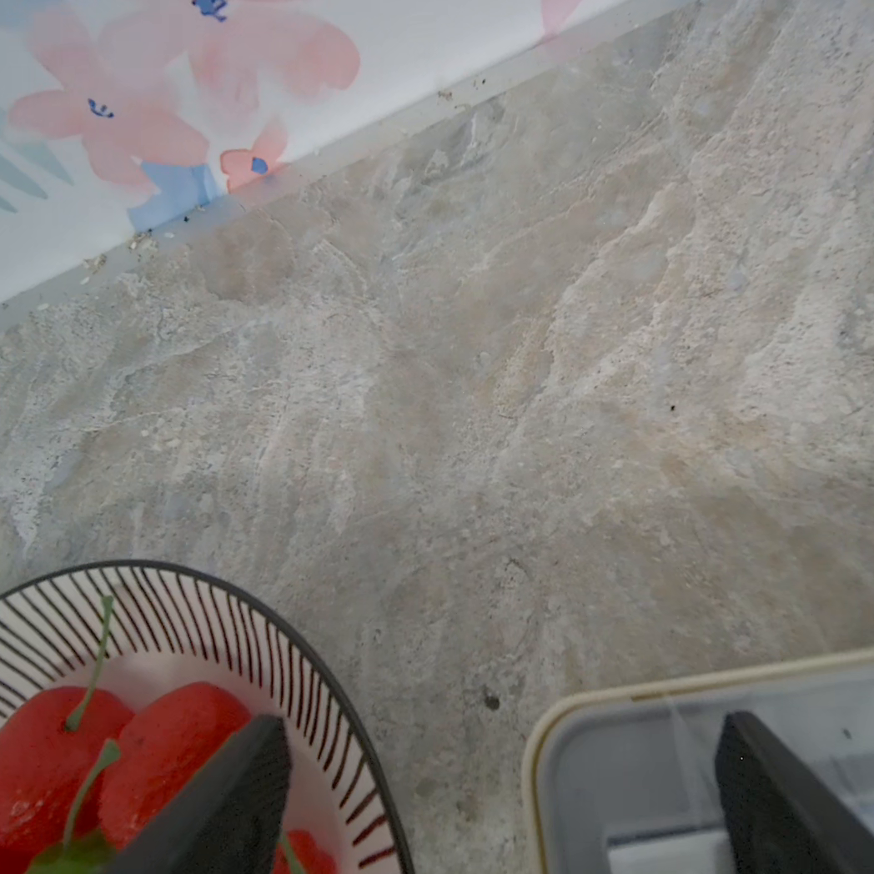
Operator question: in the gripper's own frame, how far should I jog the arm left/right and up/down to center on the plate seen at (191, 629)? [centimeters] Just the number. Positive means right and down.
(-9.2, 3.8)
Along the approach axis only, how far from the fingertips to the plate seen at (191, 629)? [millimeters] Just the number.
58
